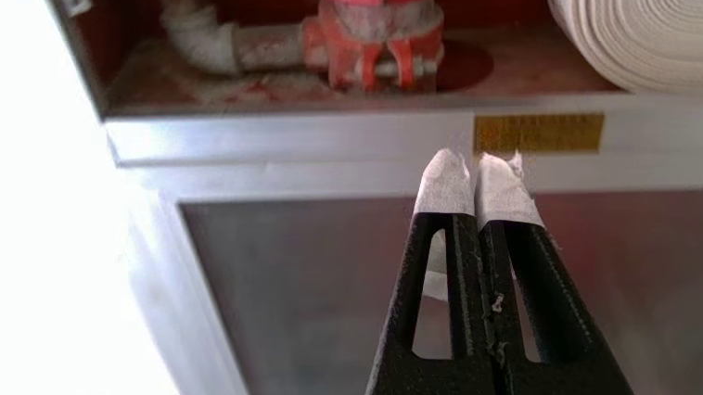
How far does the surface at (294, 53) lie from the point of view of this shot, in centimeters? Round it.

49

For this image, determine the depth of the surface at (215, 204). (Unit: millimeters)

499

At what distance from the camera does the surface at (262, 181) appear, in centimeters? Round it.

48

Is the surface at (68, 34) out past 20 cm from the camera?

Yes

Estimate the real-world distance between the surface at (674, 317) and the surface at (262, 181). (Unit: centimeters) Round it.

40

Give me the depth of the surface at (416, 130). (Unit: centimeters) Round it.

43

